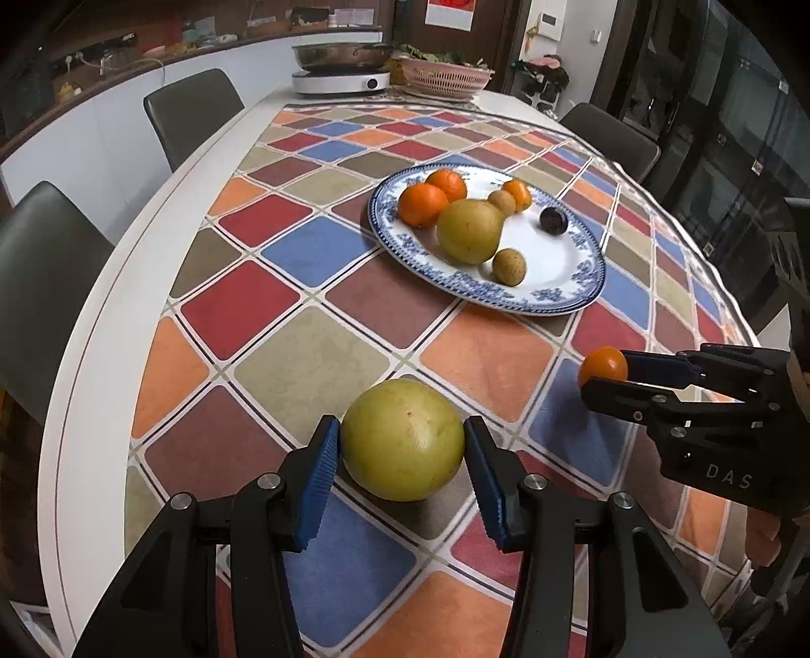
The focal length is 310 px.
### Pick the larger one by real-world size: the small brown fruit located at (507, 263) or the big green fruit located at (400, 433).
The big green fruit.

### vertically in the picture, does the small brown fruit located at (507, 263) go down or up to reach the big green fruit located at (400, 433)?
Down.

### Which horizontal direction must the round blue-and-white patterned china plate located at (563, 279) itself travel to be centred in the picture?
Left.

